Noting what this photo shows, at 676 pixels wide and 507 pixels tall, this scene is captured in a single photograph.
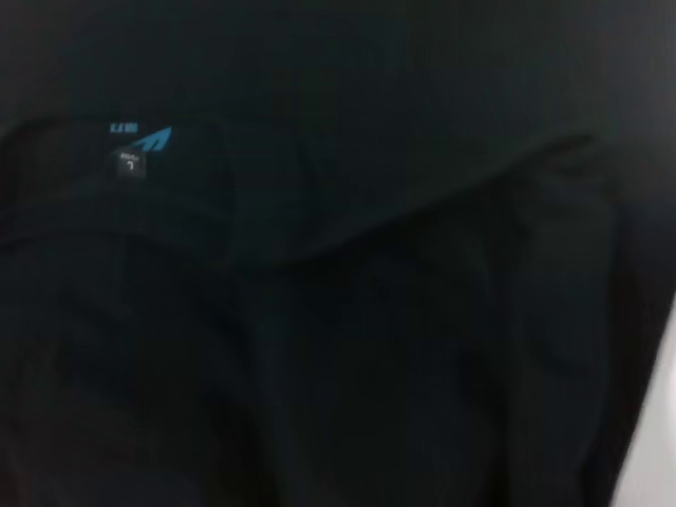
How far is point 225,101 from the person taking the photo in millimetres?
319

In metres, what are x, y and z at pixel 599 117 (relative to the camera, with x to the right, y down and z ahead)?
(0.101, -0.055, 0.257)

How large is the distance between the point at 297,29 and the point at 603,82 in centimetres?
14.8

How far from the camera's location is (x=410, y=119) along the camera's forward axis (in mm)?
284

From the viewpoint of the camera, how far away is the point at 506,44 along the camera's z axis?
11.06 inches

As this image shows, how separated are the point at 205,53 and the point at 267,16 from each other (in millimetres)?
37

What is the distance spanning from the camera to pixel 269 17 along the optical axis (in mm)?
329

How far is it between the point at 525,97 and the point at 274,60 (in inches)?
4.91

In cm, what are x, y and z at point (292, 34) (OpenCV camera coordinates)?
(-2.6, -11.0, 32.1)

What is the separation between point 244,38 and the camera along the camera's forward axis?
32.9 cm

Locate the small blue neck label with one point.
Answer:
(160,138)

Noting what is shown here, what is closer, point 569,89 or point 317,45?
point 569,89

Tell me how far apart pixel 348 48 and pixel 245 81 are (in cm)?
5.4

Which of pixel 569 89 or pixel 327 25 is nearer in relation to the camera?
pixel 569 89

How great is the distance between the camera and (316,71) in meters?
0.309

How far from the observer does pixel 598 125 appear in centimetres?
25.6

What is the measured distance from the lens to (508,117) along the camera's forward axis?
0.269m
